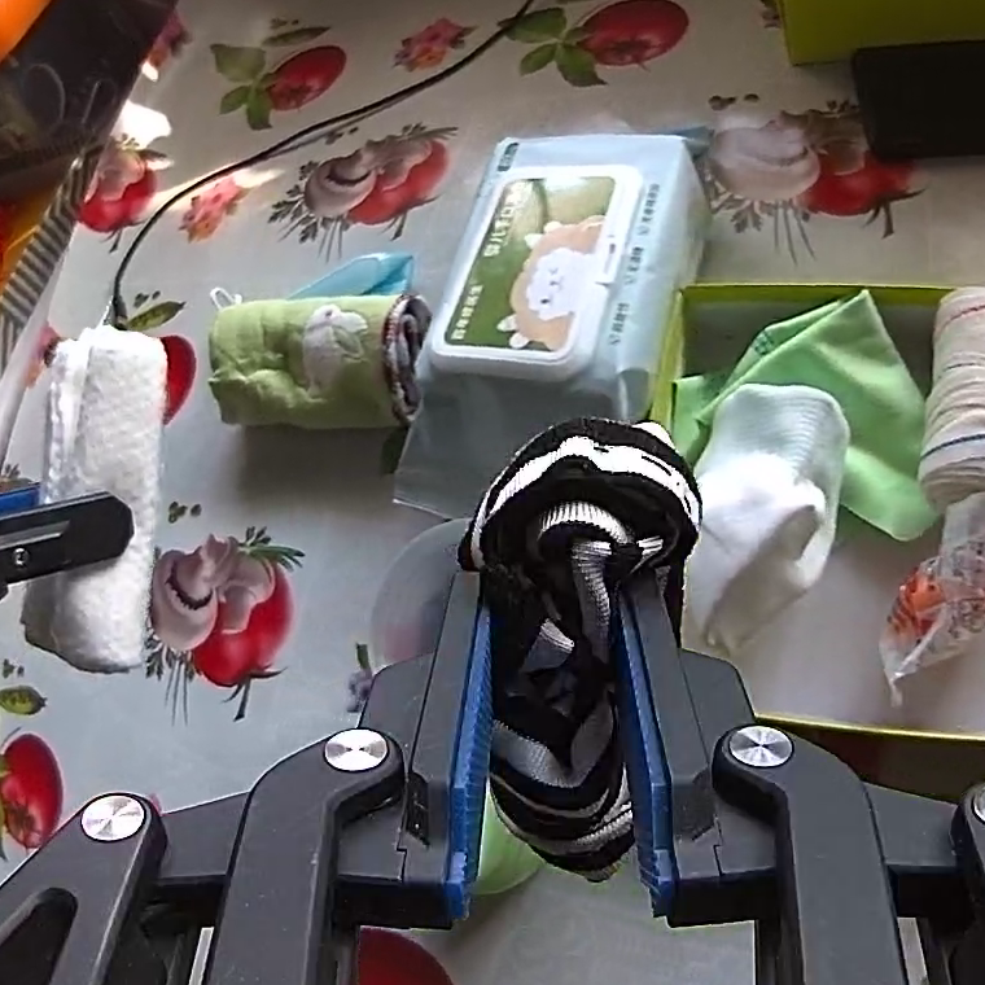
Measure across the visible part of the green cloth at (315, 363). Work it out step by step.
Actual size ≈ 5.8 cm
Opposite edges: (315, 298), (315, 428)
Apparent size = 428 - 298 = 130 px
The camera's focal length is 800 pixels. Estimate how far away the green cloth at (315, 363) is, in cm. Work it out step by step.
Distance = focal length * actual size / apparent size = 800 * 5.8 / 130 = 35.7 cm
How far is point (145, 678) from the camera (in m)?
0.343
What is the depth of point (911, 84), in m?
0.343
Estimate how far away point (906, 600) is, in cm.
22.0
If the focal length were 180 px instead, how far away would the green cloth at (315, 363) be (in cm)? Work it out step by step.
Distance = focal length * actual size / apparent size = 180 * 5.8 / 130 = 8.0 cm
